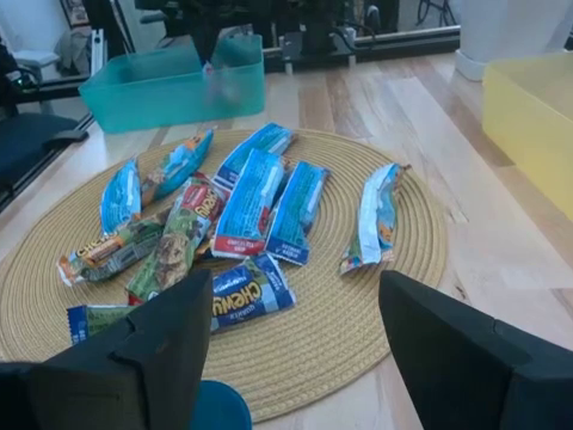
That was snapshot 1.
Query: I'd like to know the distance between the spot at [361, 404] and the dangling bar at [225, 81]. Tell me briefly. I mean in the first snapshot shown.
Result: Roughly 43.2 centimeters.
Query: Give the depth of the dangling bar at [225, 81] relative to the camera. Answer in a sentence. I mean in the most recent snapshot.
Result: That's 50.9 centimeters.
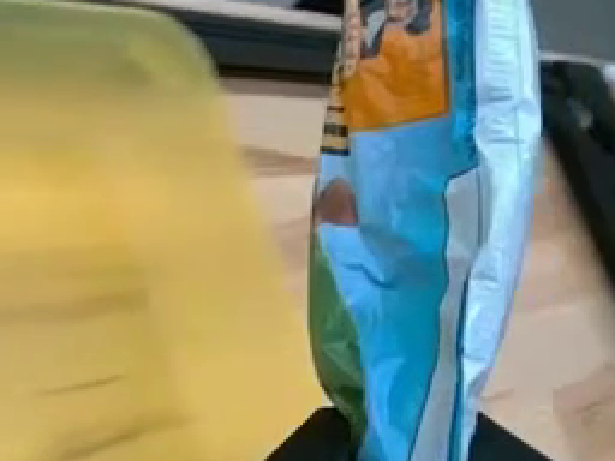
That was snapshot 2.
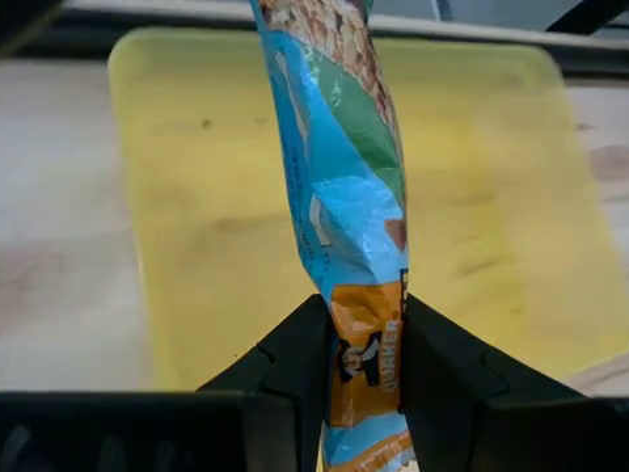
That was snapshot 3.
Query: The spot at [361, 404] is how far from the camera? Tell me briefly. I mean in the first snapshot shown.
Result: Maybe 19.1 centimeters.
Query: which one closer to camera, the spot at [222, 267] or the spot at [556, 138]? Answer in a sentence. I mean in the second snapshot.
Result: The spot at [222, 267] is in front.
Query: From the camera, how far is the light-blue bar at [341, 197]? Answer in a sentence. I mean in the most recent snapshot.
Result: The light-blue bar at [341, 197] sits about 8.7 centimeters away.
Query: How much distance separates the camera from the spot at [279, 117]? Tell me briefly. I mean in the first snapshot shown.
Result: Roughly 50.5 centimeters from the viewpoint.
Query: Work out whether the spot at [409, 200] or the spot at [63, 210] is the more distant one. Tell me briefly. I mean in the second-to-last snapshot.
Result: Farther: the spot at [63, 210]
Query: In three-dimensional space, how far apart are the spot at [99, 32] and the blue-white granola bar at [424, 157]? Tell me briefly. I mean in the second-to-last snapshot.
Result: Best guess: 19.7 centimeters.
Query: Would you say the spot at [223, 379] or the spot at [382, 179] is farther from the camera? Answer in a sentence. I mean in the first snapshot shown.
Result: The spot at [382, 179] lies farther out.
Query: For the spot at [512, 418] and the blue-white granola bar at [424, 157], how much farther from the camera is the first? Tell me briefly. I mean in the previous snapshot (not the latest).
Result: Estimated 29.5 centimeters.
